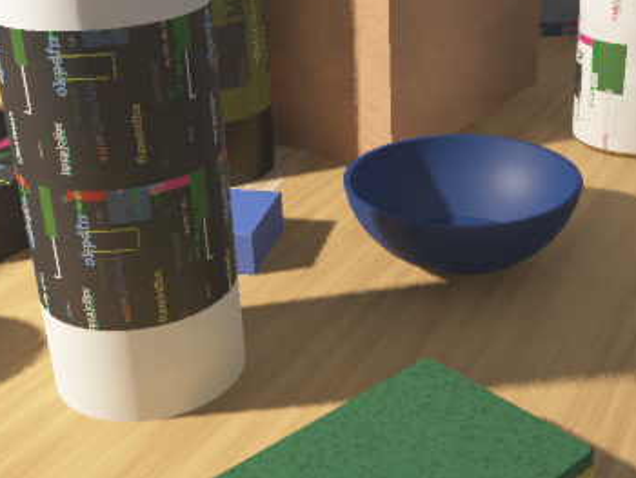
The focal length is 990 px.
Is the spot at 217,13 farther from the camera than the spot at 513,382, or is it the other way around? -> the spot at 217,13
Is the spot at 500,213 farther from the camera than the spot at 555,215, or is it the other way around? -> the spot at 500,213
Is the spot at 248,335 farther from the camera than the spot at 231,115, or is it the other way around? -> the spot at 231,115
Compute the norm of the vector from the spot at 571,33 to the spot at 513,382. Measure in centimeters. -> about 52.7 cm
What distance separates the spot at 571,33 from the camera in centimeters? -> about 84.0 cm
